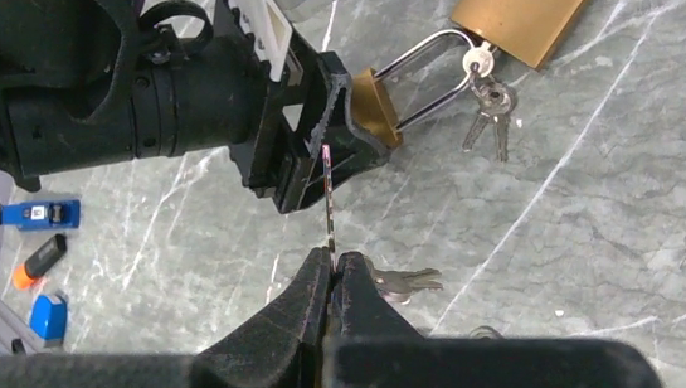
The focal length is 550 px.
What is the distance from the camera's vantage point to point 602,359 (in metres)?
0.033

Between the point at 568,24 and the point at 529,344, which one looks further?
the point at 568,24

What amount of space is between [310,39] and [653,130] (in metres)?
0.250

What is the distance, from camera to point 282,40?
0.762 ft

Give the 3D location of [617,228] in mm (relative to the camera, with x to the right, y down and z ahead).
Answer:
(142, 18, 276)

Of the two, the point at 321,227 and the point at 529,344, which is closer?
the point at 529,344

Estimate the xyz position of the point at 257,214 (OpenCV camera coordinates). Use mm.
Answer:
(-68, 17, 442)

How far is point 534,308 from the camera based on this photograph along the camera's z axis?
300 millimetres

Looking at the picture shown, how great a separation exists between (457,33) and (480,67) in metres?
0.032

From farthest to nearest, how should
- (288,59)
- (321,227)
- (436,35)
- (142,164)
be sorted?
1. (142,164)
2. (321,227)
3. (436,35)
4. (288,59)

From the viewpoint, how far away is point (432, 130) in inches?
13.69

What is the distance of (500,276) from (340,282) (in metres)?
0.221

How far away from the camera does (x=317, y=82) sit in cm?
26.3

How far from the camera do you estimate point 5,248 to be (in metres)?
0.739

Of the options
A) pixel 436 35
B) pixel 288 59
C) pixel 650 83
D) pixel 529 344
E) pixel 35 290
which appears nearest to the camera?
pixel 529 344

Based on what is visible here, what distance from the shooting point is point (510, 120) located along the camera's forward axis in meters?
0.315

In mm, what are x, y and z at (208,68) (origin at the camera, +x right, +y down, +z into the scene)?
(-63, -59, 259)

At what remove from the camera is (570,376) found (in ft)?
0.104

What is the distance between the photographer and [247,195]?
45.1cm

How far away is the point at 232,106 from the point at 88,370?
24.2cm

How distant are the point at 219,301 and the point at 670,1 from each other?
382 mm

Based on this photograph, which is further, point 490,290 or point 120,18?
point 490,290

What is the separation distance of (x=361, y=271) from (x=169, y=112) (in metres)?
0.165
